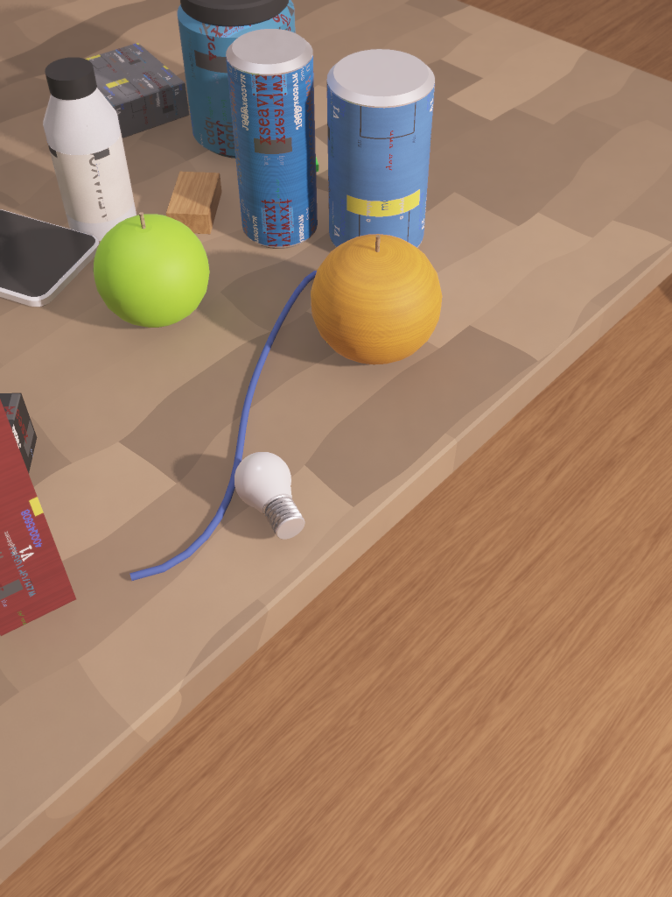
Taking the can at column 274, row 136 as the reference, point column 519, row 514 is farther away by 78.6 centimetres.
Going straight from the block at column 196, row 201 to the can at column 274, row 136 covers 10.1 centimetres.
From the camera's viewpoint, the closer of point column 375, row 596 and point column 408, row 275 is point column 408, row 275.
